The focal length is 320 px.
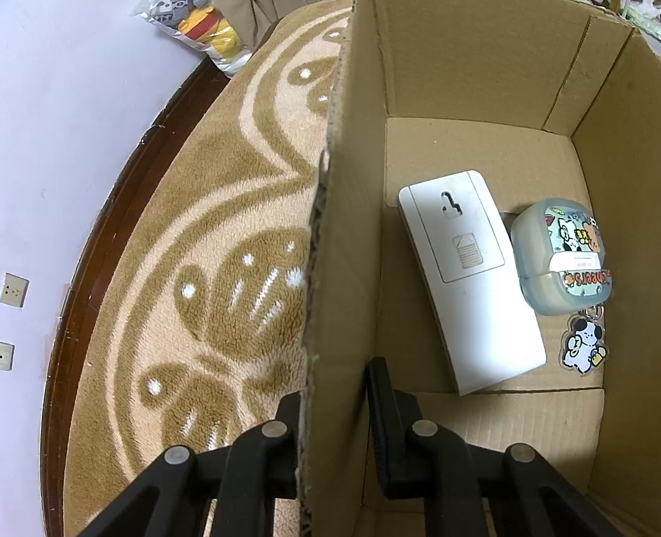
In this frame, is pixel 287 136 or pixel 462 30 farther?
pixel 287 136

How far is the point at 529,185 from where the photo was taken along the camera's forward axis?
160mm

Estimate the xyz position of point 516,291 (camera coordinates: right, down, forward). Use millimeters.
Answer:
(88, 10, 133)

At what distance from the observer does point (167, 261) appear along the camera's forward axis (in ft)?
0.746

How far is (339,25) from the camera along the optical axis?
281 millimetres

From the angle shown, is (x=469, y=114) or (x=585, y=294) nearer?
(x=585, y=294)

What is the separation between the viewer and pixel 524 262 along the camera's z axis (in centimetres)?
13.0

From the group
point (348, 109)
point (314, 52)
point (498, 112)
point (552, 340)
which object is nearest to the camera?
point (348, 109)

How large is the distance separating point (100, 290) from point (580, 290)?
113.4 centimetres

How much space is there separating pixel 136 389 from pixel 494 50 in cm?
32.1

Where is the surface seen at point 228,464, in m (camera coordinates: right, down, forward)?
(-0.024, 0.044, 0.061)

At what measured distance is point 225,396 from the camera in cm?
18.3

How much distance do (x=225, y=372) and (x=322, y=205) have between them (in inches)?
6.29

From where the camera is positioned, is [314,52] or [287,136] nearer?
[287,136]

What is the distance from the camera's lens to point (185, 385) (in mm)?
192

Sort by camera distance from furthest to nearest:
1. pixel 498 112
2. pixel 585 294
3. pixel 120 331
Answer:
pixel 120 331 → pixel 498 112 → pixel 585 294

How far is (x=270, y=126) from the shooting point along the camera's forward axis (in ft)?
0.799

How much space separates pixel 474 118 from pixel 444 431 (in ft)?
0.613

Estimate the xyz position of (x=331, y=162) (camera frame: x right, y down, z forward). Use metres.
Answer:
(0.000, -0.024, 0.068)

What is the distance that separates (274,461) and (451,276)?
111mm

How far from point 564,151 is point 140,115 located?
1068 mm

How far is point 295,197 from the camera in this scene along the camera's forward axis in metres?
0.214

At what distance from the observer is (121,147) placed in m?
0.783
